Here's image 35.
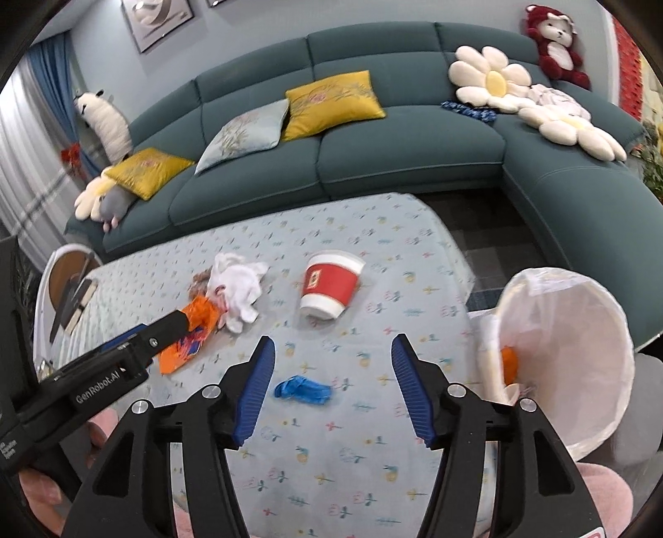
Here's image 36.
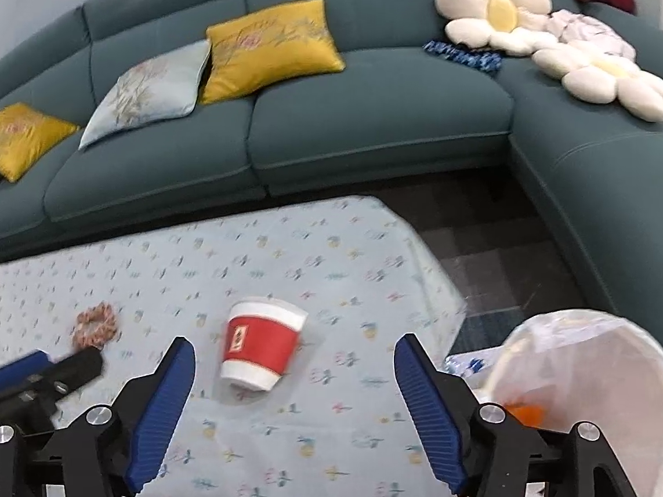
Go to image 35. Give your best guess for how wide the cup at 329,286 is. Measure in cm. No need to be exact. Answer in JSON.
{"answer_cm": 7}
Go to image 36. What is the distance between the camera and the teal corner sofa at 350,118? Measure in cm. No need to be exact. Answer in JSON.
{"answer_cm": 81}
